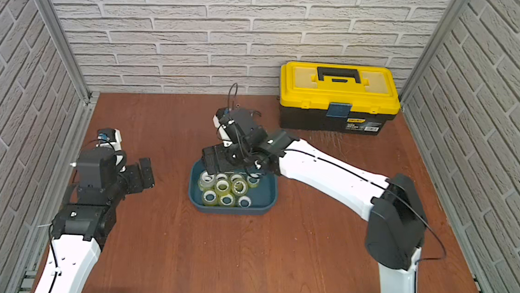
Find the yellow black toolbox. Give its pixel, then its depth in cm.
(358, 99), 100.4 cm
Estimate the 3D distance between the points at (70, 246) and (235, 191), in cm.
52.7
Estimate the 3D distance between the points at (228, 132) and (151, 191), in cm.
41.7
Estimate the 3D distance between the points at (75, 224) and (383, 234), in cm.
46.8
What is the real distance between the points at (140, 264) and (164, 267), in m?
0.065
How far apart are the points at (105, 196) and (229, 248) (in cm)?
42.5
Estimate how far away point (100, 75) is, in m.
1.206
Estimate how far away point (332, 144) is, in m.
1.102
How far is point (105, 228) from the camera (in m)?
0.542
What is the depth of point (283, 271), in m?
0.851
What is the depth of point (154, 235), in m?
0.902
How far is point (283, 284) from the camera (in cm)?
82.9
